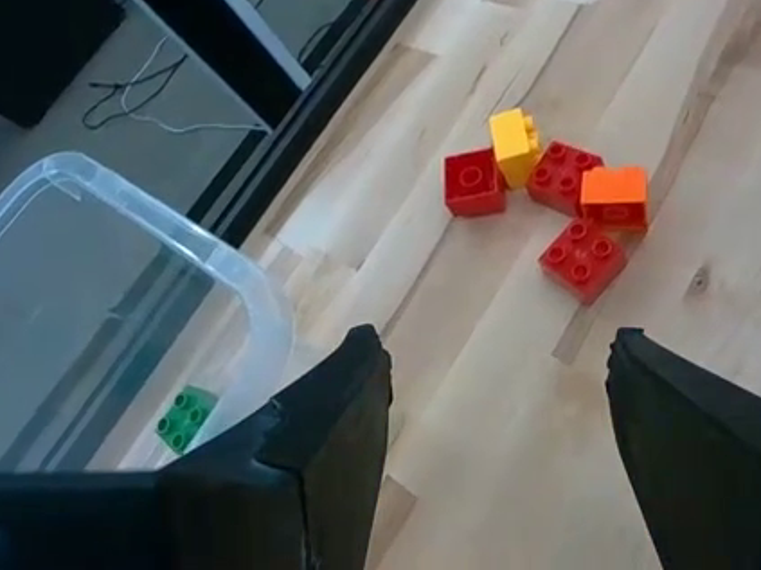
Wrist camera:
Question: To drag a selection box from the center of the red block near [583, 258] to the center of the green block near [193, 405] in top-origin pixel coordinates, would the y displacement be negative or positive?
Answer: positive

Question: If the image were spun half a turn in its own plane, would the green block near [193, 405] lie to the right or left of the orange block near [612, 200]?
Answer: right

Question: If you stood beside the camera facing the same way as the lens, which side is the orange block near [612, 200] on, left or right?
Answer: right

Question: If the gripper drifted off the red block near [583, 258] and ended up over the green block near [193, 405], which way did it drift, left or right?
Answer: left

Question: Scanning upward from the bottom edge of the image, which of the yellow block near [511, 123] or the green block near [193, 405] do you hit first?
Answer: the green block

Question: Turning the photo upside down by flipping it top to bottom, on which side would the yellow block near [511, 123] appear, right or left?
Answer: right

